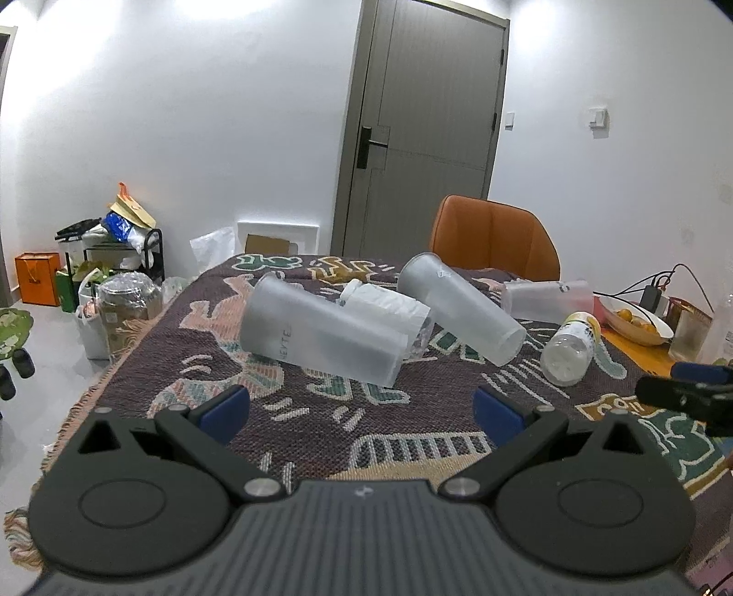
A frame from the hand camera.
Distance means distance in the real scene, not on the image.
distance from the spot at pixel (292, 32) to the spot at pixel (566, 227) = 1630 mm
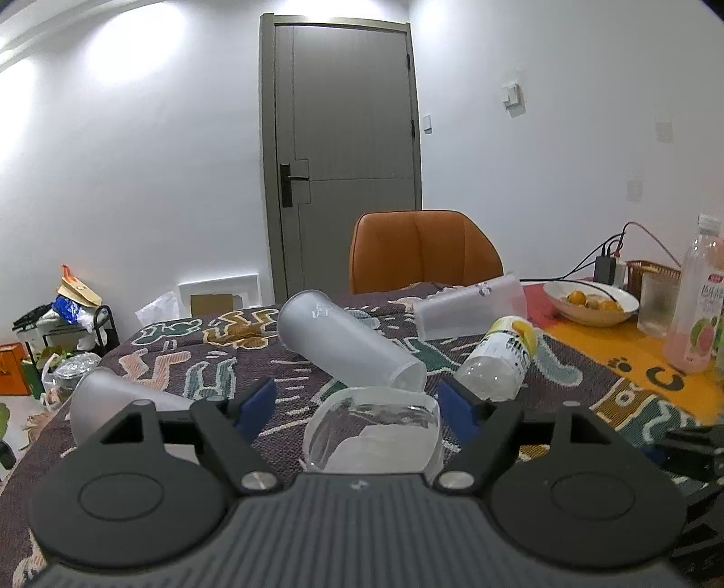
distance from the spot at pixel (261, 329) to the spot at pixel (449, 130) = 1407 mm
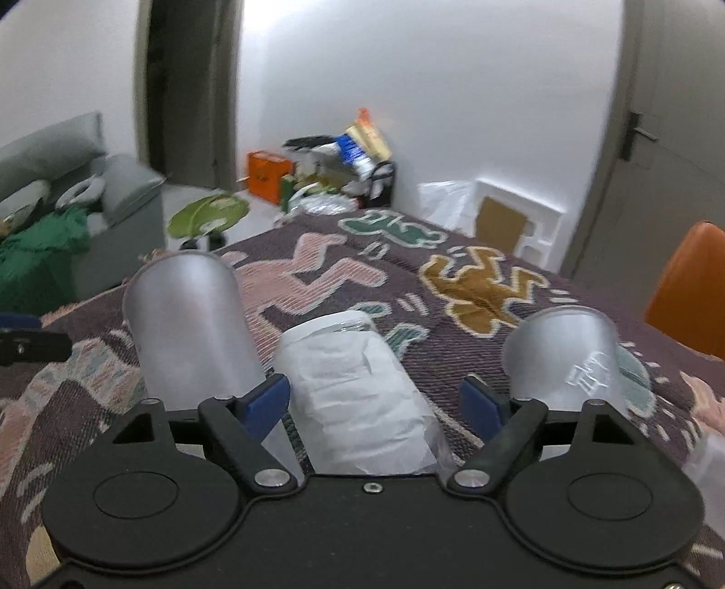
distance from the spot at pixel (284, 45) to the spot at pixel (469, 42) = 1316 mm
